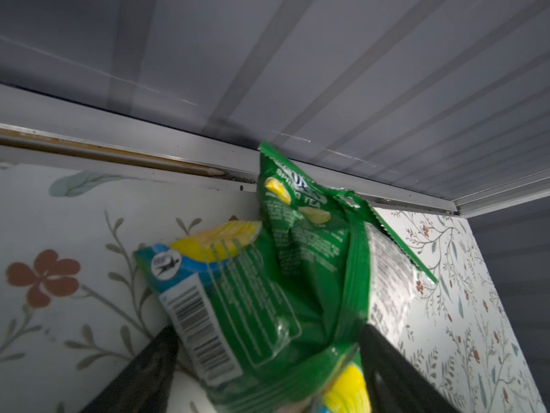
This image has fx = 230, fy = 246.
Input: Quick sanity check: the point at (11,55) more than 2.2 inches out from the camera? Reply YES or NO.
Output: YES
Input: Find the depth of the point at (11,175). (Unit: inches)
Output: The point at (11,175) sits about 3.2 inches away.
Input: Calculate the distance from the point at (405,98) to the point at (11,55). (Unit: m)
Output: It comes to 0.216 metres.
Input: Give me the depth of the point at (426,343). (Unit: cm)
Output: Depth: 22.3 centimetres.
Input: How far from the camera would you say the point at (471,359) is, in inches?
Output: 10.7 inches from the camera.
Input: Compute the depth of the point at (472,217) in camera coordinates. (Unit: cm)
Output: Somewhere near 52.9 centimetres.
